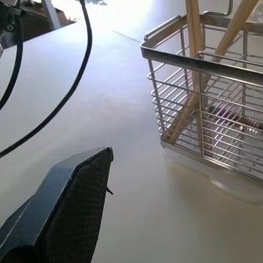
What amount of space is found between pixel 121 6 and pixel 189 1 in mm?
602

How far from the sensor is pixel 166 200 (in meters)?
0.310

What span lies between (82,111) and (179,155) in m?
0.183

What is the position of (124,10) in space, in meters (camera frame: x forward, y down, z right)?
(0.800, -0.321, -0.016)

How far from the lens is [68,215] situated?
0.226ft

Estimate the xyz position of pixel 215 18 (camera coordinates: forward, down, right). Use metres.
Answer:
(0.274, -0.107, 0.080)

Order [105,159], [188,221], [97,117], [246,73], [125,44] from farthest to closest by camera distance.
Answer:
[125,44], [97,117], [188,221], [246,73], [105,159]

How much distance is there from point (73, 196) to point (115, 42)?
618mm

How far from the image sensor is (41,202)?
67 mm

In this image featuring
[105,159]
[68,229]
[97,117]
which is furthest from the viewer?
[97,117]

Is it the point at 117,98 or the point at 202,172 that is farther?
the point at 117,98

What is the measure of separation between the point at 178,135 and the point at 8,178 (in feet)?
0.711

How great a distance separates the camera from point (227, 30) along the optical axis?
27.2cm

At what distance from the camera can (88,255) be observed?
80 mm

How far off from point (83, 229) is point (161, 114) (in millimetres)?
271

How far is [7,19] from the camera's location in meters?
0.278

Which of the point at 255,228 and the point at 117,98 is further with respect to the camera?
the point at 117,98

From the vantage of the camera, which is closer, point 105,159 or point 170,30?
point 105,159

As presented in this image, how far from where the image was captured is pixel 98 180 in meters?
0.091

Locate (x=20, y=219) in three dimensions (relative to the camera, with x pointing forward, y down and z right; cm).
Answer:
(6.4, 1.8, -2.3)

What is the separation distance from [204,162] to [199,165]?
0.033 ft

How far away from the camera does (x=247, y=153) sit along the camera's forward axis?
32.8 centimetres

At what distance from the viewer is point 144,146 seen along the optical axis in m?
0.382
